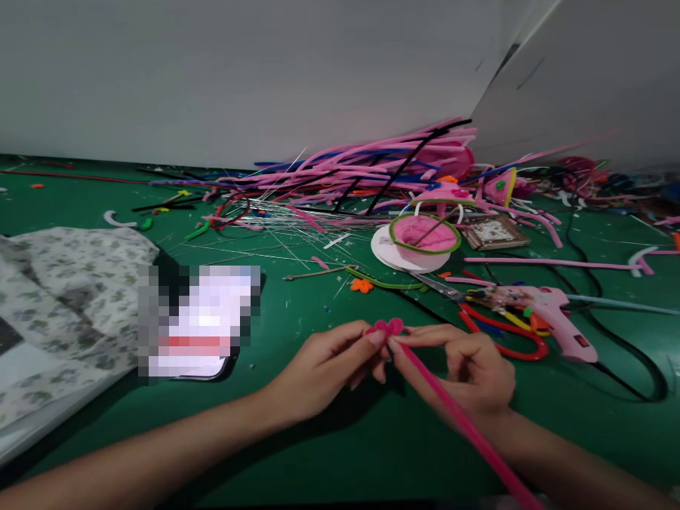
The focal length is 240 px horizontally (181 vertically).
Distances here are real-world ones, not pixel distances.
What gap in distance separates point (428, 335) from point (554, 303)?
0.655 feet

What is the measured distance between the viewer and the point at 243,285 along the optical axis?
1.214 ft

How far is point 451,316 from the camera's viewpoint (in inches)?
11.44

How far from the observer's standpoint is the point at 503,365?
0.157m

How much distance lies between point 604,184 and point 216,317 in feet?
3.048

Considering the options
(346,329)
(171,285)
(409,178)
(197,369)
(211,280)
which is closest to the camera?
(346,329)

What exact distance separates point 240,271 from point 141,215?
0.201 meters

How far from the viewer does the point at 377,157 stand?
1.418ft

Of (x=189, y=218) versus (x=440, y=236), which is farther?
(x=189, y=218)

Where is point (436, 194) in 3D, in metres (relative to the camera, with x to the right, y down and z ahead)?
(0.152, -0.126, 0.365)

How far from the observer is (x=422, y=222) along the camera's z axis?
354 mm

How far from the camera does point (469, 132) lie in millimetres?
392

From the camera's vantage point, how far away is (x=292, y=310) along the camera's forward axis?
0.287m

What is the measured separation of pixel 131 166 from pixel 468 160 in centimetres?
66.1

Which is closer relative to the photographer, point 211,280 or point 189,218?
point 211,280

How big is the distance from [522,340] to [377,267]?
20.4 cm

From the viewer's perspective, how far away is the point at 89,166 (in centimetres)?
47.6

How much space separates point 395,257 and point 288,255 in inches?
6.17

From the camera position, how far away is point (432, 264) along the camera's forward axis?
33.6cm

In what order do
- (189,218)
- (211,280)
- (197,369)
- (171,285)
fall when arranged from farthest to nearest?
(189,218) → (211,280) → (171,285) → (197,369)

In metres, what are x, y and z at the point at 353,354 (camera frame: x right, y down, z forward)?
(0.011, 0.104, 0.186)

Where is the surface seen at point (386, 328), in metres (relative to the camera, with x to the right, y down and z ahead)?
(0.042, 0.086, 0.209)

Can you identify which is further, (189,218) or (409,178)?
(409,178)
